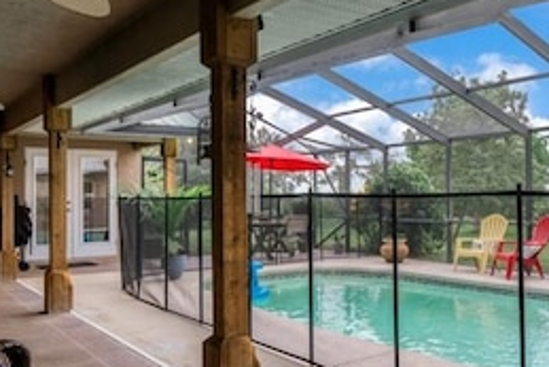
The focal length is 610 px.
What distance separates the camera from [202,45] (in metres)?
3.61

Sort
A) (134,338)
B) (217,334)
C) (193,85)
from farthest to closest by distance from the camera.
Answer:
1. (193,85)
2. (134,338)
3. (217,334)

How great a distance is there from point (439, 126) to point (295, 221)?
3.26 metres

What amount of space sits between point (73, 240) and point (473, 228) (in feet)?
24.7

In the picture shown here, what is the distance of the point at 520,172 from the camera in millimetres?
9351

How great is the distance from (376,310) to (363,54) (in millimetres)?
3245

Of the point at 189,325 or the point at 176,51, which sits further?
the point at 189,325

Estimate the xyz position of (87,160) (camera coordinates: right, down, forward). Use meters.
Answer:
(-3.47, -0.45, 12.67)

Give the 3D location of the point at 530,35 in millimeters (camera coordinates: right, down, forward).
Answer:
(3005, -1737, 6698)

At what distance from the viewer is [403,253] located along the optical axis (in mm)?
10712

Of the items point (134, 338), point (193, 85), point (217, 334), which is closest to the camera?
point (217, 334)

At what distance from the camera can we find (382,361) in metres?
4.57

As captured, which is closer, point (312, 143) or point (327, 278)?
point (327, 278)

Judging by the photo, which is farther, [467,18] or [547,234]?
[547,234]

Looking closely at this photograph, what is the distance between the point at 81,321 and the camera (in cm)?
655

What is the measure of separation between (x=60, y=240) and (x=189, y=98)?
2.94 m

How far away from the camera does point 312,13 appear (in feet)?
13.0

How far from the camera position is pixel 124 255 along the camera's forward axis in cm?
858

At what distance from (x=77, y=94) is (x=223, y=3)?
337 centimetres

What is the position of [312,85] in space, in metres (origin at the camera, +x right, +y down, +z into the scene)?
(0.73, -1.69, 10.58)

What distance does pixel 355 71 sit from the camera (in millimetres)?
9951

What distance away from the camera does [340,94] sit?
34.8 ft

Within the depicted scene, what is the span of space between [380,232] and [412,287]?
2.56 m
